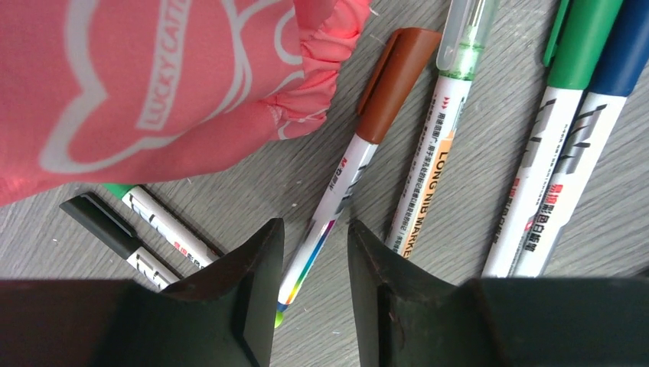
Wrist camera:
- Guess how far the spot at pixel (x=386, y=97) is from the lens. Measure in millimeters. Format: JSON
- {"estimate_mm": 116}
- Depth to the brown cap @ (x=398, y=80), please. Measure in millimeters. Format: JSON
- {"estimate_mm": 113}
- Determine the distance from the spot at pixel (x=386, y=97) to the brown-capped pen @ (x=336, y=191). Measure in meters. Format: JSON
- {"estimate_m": 0.041}
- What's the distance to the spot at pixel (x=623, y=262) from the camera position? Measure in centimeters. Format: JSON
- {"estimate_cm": 13.5}
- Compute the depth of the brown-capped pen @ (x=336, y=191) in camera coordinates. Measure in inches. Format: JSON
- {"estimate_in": 5.2}
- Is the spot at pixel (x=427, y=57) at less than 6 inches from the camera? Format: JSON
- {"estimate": true}
